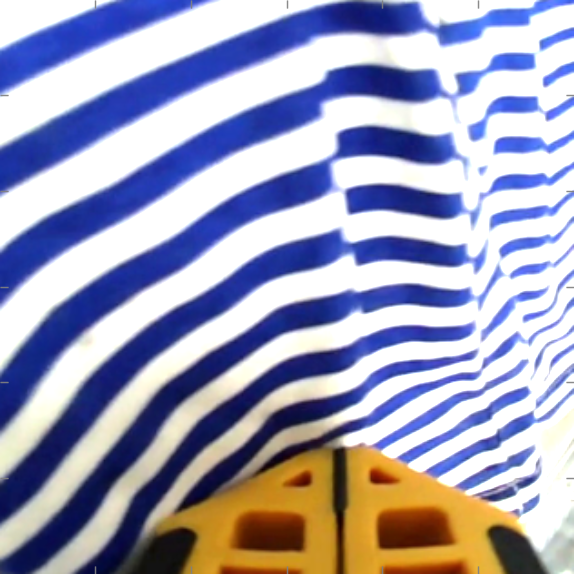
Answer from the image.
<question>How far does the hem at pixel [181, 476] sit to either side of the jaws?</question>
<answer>It's 23 mm left.</answer>
